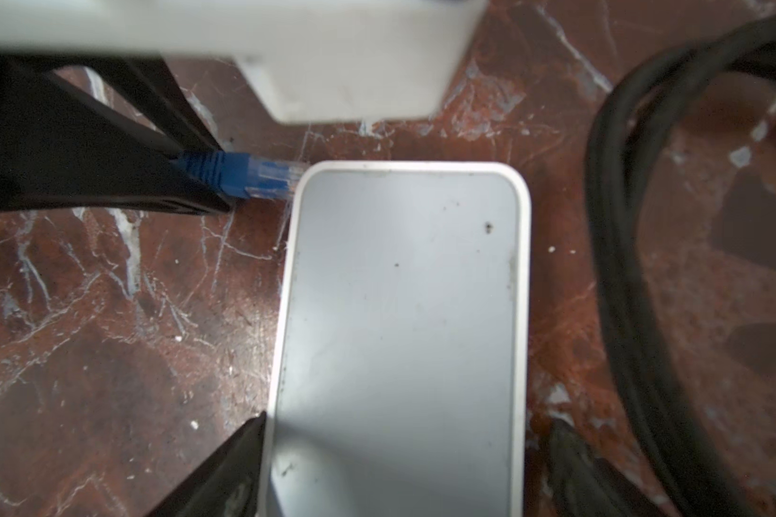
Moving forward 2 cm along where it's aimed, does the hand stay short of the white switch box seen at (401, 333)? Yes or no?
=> no
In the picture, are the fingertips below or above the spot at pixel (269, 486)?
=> above
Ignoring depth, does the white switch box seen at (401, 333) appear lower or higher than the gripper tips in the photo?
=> higher
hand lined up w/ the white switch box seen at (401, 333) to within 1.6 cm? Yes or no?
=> no
